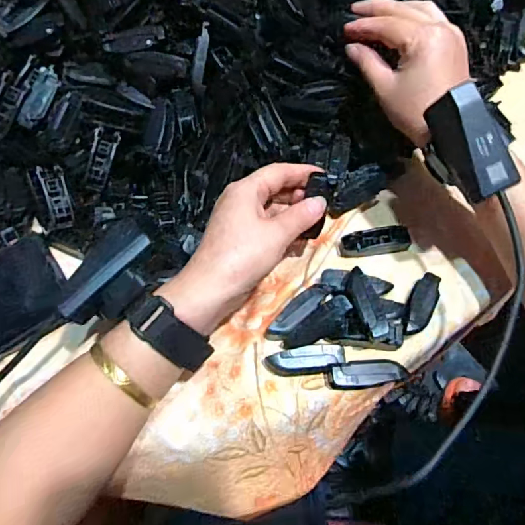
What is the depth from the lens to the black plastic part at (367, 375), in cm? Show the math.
Opposite edges: (327, 377), (407, 372)
Real size across the line of sight ≈ 5.8 cm
Size in the image = √((407 − 327)² + (377 − 372)²) = 80 px
Focal length ≈ 470 px
Depth = focal length × real size ÷ size in the image = 470 × 5.8 ÷ 80 = 34.1 cm
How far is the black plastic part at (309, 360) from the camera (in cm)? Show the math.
Opposite edges: (264, 365), (344, 354)
Real size across the line of sight ≈ 5.8 cm
Size in the image = √((344 − 264)² + (365 − 354)²) = 81 px
Depth = focal length × real size ÷ size in the image = 470 × 5.8 ÷ 81 = 33.7 cm
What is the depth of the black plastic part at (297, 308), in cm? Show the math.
Opposite edges: (268, 339), (323, 285)
Real size across the line of sight ≈ 5.8 cm
Size in the image = √((323 − 268)² + (339 − 285)²) = 77 px
Depth = focal length × real size ÷ size in the image = 470 × 5.8 ÷ 77 = 35.4 cm
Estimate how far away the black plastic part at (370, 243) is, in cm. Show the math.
Opposite edges: (338, 247), (410, 237)
Real size across the line of sight ≈ 6.1 cm
Size in the image = √((410 − 338)² + (247 − 237)²) = 73 px
Depth = focal length × real size ÷ size in the image = 470 × 6.1 ÷ 73 = 39.3 cm
